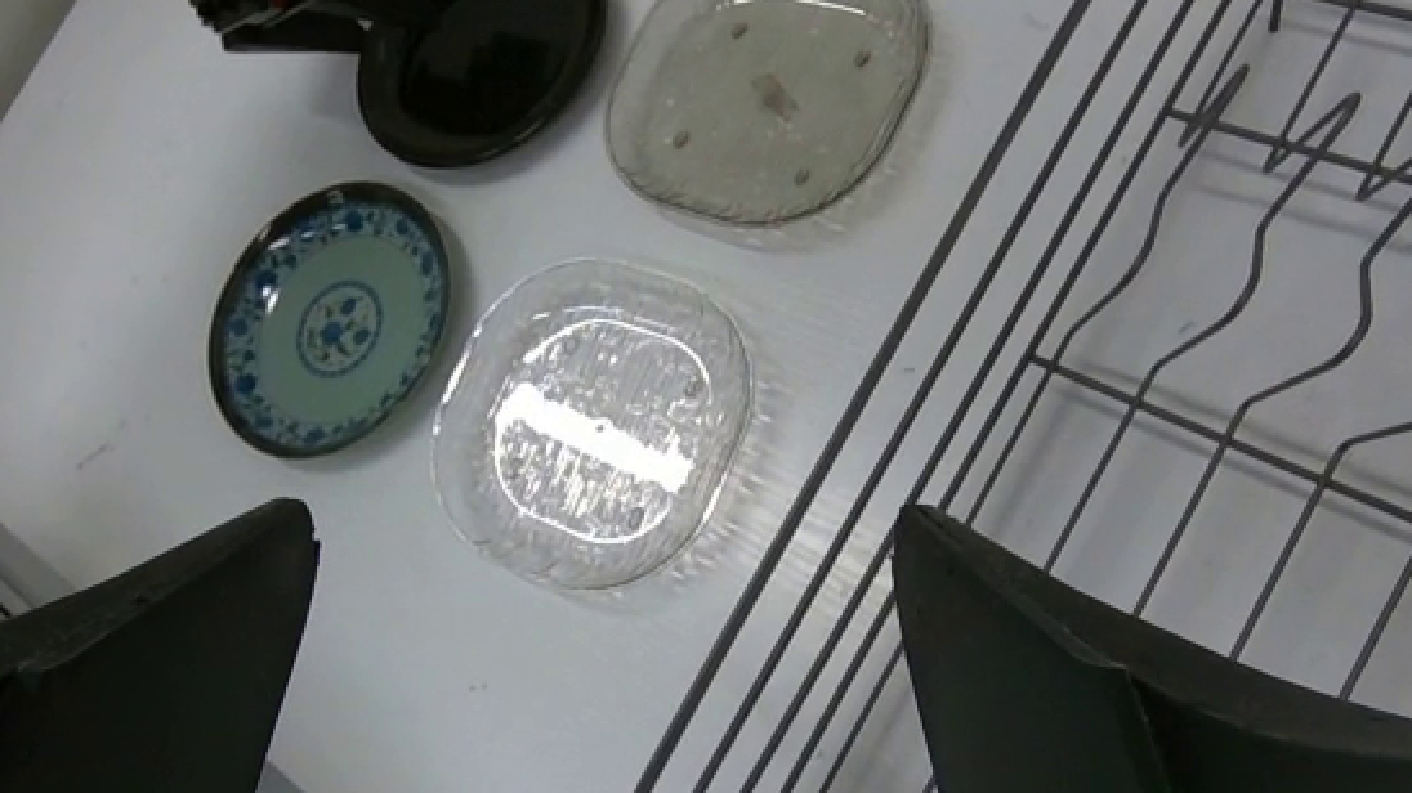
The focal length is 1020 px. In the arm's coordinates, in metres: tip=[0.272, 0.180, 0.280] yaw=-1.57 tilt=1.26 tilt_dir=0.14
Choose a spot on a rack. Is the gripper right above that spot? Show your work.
Rack: at (1150, 369)
Going straight down, the gripper lands at: (900, 678)
Error right in the picture ≈ 0.101 m
Error up in the picture ≈ 0.107 m
Picture right, in the arm's axes = (cos(yaw), sin(yaw)) = (cos(-1.57), sin(-1.57)) = (0.001, -1.000)
Picture up, in the arm's axes = (-sin(yaw), cos(yaw)) = (1.000, 0.001)
Move = error right × picture right + error up × picture up = 0.101 × (0.001, -1.000) + 0.107 × (1.000, 0.001) = (0.107, -0.101) m
New position = tip + move = (0.272, 0.180) + (0.107, -0.101) = (0.379, 0.079) m
Distance to move = √(0.107² + (-0.101)²) = 0.147 m
Lined up (within 0.02 m)? 0.147 ≥ 0.02, so no
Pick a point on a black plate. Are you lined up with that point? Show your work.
Black plate: at (465, 86)
Going straight down, the gripper lands at: (900, 678)
Error right in the picture ≈ -0.201 m
Error up in the picture ≈ 0.310 m
Picture right, in the arm's axes = (cos(yaw), sin(yaw)) = (cos(-1.57), sin(-1.57)) = (0.001, -1.000)
Picture up, in the arm's axes = (-sin(yaw), cos(yaw)) = (1.000, 0.001)
Move = error right × picture right + error up × picture up = -0.201 × (0.001, -1.000) + 0.310 × (1.000, 0.001) = (0.310, 0.201) m
New position = tip + move = (0.272, 0.180) + (0.310, 0.201) = (0.582, 0.381) m
Distance to move = √(0.310² + 0.201²) = 0.369 m
Lined up (within 0.02 m)? 0.369 ≥ 0.02, so no
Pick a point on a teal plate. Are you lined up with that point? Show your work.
Teal plate: at (333, 310)
Going straight down, the gripper lands at: (900, 678)
Error right in the picture ≈ -0.275 m
Error up in the picture ≈ 0.193 m
Picture right, in the arm's axes = (cos(yaw), sin(yaw)) = (cos(-1.57), sin(-1.57)) = (0.001, -1.000)
Picture up, in the arm's axes = (-sin(yaw), cos(yaw)) = (1.000, 0.001)
Move = error right × picture right + error up × picture up = -0.275 × (0.001, -1.000) + 0.193 × (1.000, 0.001) = (0.193, 0.275) m
New position = tip + move = (0.272, 0.180) + (0.193, 0.275) = (0.465, 0.455) m
Distance to move = √(0.193² + 0.275²) = 0.336 m
Lined up (within 0.02 m)? 0.336 ≥ 0.02, so no
